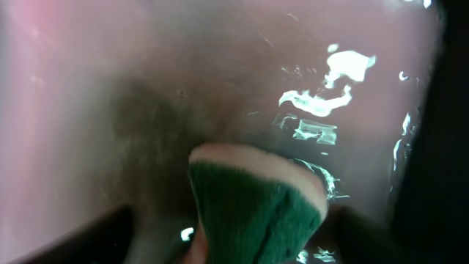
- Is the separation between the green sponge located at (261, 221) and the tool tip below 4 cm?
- yes
